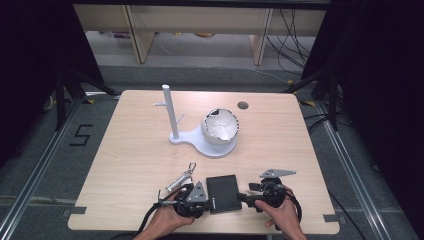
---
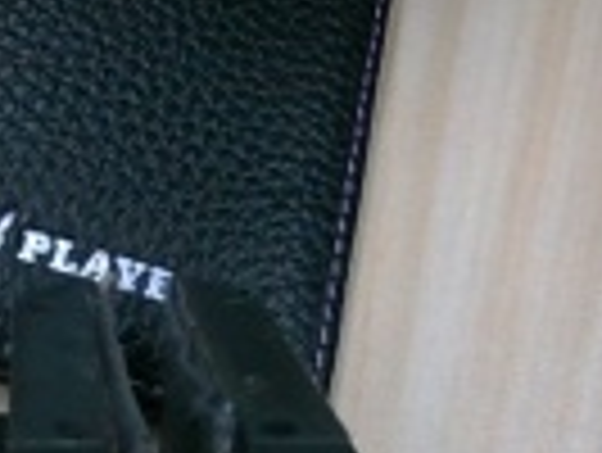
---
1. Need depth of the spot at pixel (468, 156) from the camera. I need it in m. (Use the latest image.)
0.147 m
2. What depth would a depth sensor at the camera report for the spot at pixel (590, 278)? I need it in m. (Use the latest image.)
0.141 m
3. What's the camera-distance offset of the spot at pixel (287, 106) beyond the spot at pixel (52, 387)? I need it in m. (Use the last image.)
0.057 m
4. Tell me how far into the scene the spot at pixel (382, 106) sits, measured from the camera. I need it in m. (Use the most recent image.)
0.148 m
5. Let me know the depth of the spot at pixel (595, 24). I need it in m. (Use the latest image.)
0.163 m
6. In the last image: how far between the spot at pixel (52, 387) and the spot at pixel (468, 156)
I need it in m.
0.086 m
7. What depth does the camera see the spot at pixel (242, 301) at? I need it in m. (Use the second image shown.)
0.092 m
